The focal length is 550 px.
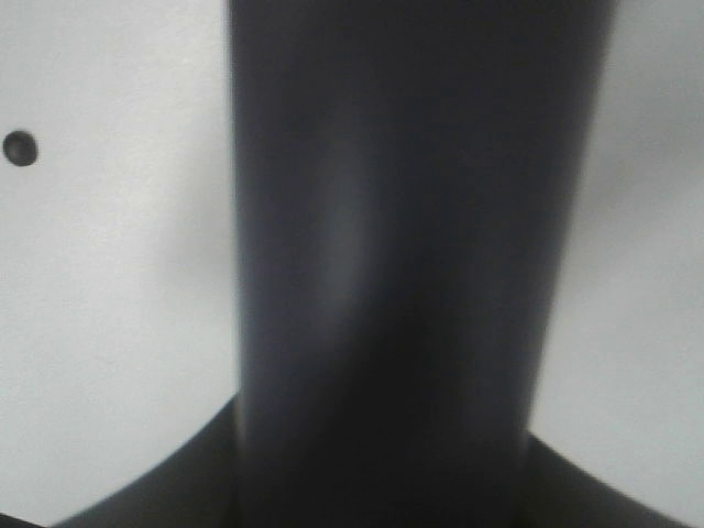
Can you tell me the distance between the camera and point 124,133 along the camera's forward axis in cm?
13.7

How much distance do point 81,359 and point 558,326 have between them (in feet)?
0.47

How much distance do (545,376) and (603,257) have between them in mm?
43

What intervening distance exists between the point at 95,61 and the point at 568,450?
0.19 meters

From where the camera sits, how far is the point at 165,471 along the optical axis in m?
0.08

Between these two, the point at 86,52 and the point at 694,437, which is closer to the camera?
the point at 86,52

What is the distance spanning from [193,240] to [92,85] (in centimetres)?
4.5

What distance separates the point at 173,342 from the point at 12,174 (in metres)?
0.06

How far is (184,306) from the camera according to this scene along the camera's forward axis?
0.16 metres

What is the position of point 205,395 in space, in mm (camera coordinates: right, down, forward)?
(-47, 48, 176)

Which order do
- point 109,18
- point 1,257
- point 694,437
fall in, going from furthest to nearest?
point 694,437 → point 1,257 → point 109,18

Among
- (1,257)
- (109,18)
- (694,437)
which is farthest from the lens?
(694,437)

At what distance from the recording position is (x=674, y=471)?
0.647ft

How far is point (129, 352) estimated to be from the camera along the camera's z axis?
0.548 feet

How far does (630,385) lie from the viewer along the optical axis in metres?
0.18

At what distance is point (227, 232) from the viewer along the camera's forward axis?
150mm

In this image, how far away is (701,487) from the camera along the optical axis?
20.2 centimetres

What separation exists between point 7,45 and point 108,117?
26 millimetres

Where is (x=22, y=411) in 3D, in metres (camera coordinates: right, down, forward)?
(-0.105, 0.053, 0.177)

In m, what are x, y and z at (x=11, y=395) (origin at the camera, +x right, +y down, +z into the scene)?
(-0.106, 0.047, 0.173)

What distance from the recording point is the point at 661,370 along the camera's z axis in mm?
176

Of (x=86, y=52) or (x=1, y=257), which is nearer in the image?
(x=86, y=52)

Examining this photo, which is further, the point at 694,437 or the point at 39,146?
the point at 694,437
